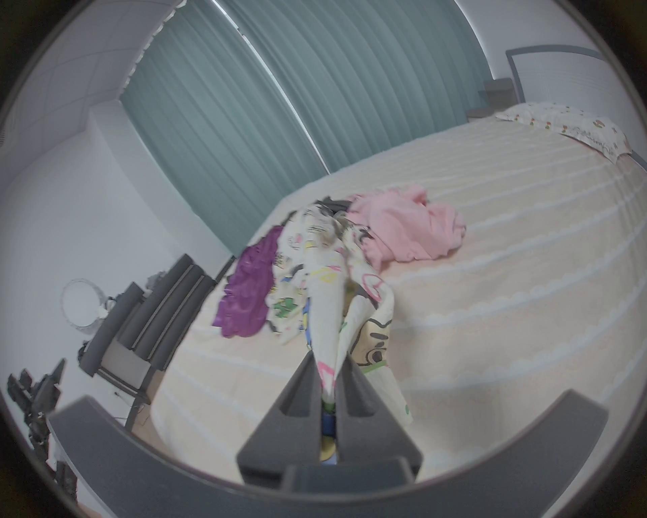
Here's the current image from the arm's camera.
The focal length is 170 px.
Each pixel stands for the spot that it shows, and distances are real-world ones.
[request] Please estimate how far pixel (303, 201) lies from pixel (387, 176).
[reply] 44.4cm
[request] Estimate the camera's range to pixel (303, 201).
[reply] Pixel (303, 201) sits about 87.7cm away.
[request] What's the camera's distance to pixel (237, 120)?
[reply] About 115.9cm.
